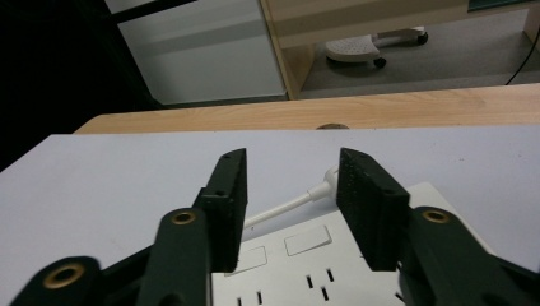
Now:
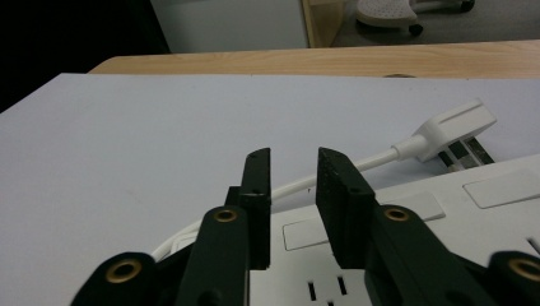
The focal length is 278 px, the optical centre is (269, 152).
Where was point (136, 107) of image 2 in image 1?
[118, 165]
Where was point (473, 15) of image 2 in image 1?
[428, 47]
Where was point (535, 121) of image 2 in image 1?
[414, 162]
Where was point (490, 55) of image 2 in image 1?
[400, 104]
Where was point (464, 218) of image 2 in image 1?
[342, 242]
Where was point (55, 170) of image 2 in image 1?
[47, 227]
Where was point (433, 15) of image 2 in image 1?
[394, 49]
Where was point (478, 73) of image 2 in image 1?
[390, 120]
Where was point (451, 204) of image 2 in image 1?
[336, 233]
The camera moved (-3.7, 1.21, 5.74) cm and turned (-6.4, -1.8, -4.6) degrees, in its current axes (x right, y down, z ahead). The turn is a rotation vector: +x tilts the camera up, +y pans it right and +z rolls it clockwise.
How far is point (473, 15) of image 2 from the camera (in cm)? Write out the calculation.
Same point in image 1: (428, 47)
Lens distortion: small
Corrected for the turn = (428, 47) rotated by (6.4, 1.8, 4.6) degrees = (458, 22)
Disparity in x = 458 − 473 = -15 px
Pixels from centre = 458 − 269 = 189 px
Depth = (focal length × move right − pixels from centre × move ahead) / disparity = (278 × (-3.7) − 189 × 5.74) / (-15) = (-1028.6 − 1084.86) / (-15) = -2113.46 / (-15) = 140.9 cm
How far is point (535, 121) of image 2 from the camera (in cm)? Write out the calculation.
Same point in image 1: (414, 162)
Lens distortion: small
Corrected for the turn = (414, 162) rotated by (6.4, 1.8, 4.6) degrees = (425, 143)
Disparity in x = 425 − 535 = -110 px
Pixels from centre = 425 − 269 = 156 px
Depth = (focal length × move right − pixels from centre × move ahead) / disparity = (278 × (-3.7) − 156 × 5.74) / (-110) = (-1028.6 − 895.44) / (-110) = -1924.04 / (-110) = 17.5 cm
